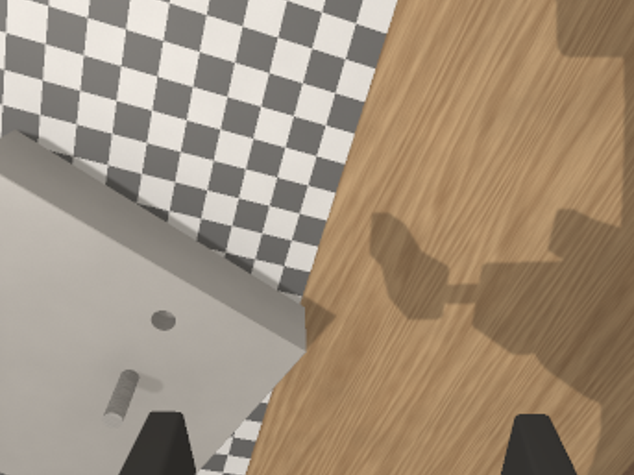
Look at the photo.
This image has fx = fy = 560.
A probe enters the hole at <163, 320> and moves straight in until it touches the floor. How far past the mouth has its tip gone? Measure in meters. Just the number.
0.011
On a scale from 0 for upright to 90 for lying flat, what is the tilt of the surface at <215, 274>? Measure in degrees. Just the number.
0
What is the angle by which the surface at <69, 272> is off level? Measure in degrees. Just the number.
0
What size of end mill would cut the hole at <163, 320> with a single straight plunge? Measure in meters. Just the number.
0.011
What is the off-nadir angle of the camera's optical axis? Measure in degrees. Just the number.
25
